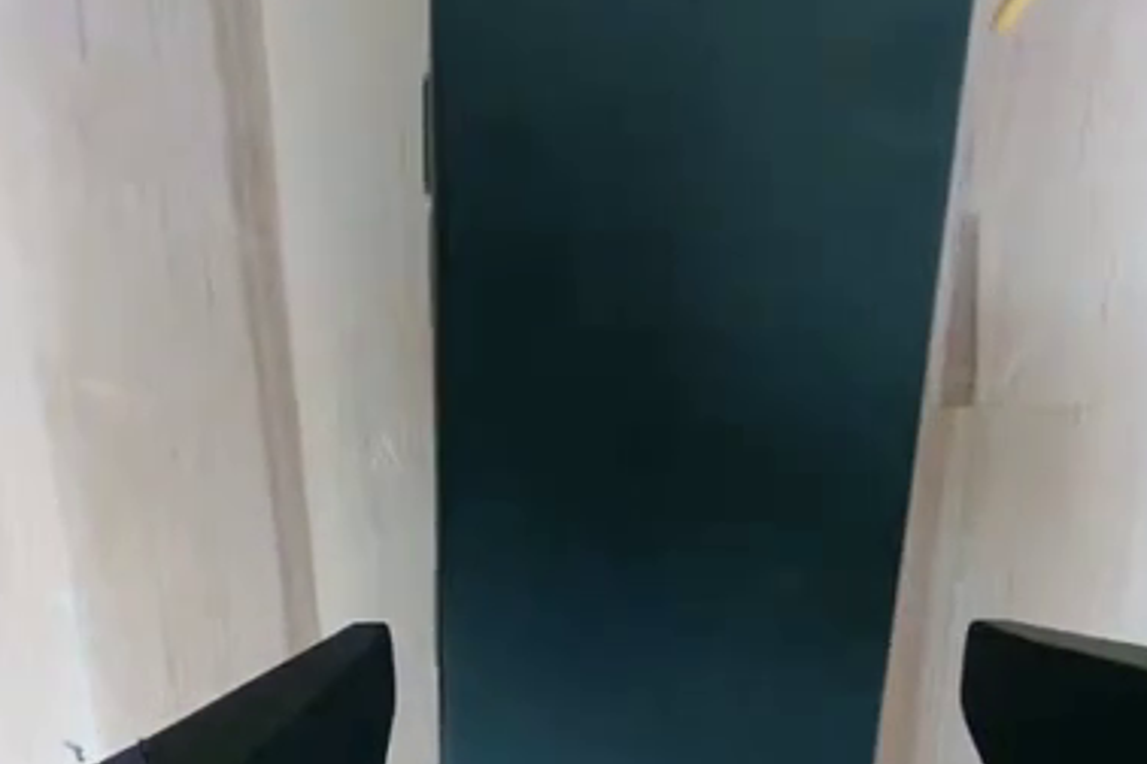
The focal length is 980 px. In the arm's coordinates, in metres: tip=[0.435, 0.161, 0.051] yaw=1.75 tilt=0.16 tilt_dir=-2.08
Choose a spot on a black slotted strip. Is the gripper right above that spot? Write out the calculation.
Black slotted strip: at (690, 395)
Going straight down, the gripper lands at: (679, 646)
Offset right in the picture ≈ 0.000 m
Offset up in the picture ≈ 0.028 m
Picture right, in the arm's axes = (cos(yaw), sin(yaw)) = (cos(1.75), sin(1.75)) = (-0.178, 0.984)
Picture up, in the arm's axes = (-sin(yaw), cos(yaw)) = (-0.984, -0.178)
Move = offset right · picture right + offset up · picture up = 0.000 · (-0.178, 0.984) + 0.028 · (-0.984, -0.178) = (-0.028, -0.005) m
Target = tip + move = (0.435, 0.161) + (-0.028, -0.005) = (0.407, 0.156) m
Distance to move = √((-0.028)² + (-0.005)²) = 0.028 m
Lined up (within 0.02 m)? 0.028 ≥ 0.02, so no
